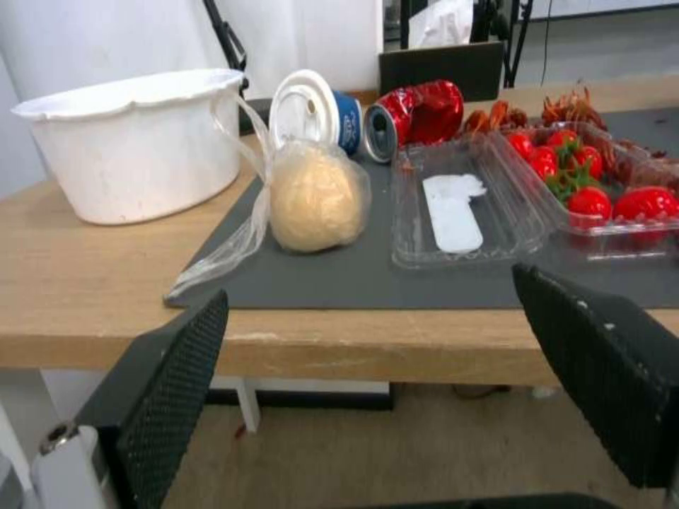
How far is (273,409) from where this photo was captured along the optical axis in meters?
1.185

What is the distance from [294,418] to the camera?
114.9cm

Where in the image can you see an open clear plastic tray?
(460,204)

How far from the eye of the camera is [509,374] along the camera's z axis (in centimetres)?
19.2

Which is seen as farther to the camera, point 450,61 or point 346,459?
point 346,459

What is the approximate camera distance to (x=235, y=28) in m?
0.769

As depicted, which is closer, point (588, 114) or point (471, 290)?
point (471, 290)

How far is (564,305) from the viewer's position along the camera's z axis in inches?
3.66

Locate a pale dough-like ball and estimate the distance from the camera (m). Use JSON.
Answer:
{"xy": [315, 196], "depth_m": 0.264}

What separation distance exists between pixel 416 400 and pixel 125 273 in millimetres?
1038

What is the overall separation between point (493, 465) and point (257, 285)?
0.980 meters

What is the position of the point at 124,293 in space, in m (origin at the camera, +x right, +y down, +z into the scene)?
(-0.163, 0.019, 0.264)

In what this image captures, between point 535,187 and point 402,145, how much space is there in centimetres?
16.9

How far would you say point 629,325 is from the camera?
3.12 inches

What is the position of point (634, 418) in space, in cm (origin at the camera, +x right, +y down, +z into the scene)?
(6.2, 2.5, 7.2)

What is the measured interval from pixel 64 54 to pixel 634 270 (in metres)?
1.119

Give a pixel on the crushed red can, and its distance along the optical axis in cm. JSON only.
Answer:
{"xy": [414, 113], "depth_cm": 41.1}

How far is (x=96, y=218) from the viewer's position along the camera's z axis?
35.4cm

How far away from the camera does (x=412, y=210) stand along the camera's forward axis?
0.310 m

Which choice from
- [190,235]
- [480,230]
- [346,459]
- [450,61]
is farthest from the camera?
[346,459]
